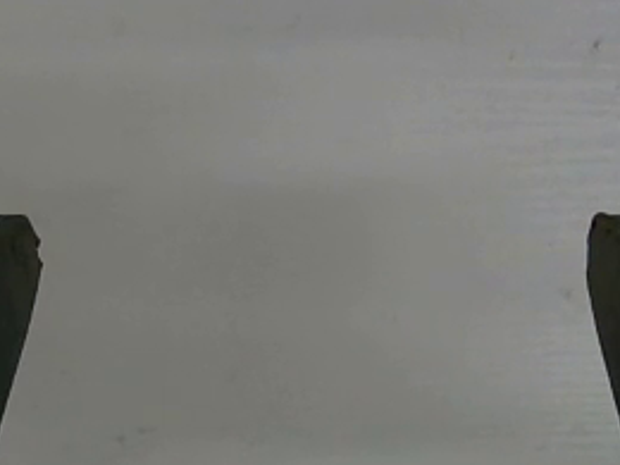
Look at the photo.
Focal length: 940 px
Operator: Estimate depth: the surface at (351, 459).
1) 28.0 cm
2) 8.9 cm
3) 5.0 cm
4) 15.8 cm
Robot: 1)
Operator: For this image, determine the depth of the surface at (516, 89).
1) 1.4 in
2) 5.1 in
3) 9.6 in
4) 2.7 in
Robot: 3)
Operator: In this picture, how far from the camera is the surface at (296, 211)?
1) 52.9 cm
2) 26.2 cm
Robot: 2)
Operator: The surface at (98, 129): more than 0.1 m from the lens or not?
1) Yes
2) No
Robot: 1)
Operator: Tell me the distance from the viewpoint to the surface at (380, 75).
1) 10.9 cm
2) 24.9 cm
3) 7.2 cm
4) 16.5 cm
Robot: 2)
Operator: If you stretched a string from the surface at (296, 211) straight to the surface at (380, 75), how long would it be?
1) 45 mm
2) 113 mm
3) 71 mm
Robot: 1)
